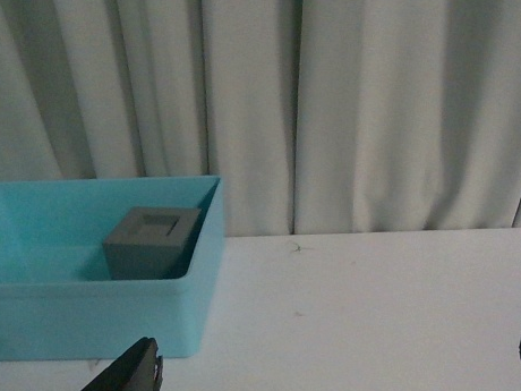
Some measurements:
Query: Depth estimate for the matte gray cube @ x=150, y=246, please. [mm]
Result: The camera is separated from the matte gray cube @ x=150, y=246 by 483 millimeters.
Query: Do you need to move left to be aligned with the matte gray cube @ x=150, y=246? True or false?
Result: true
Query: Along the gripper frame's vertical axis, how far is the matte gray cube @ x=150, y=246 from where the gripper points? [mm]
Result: The TCP, moving up or down in the end effector's frame to center on the matte gray cube @ x=150, y=246, needs to go 178 millimeters down.
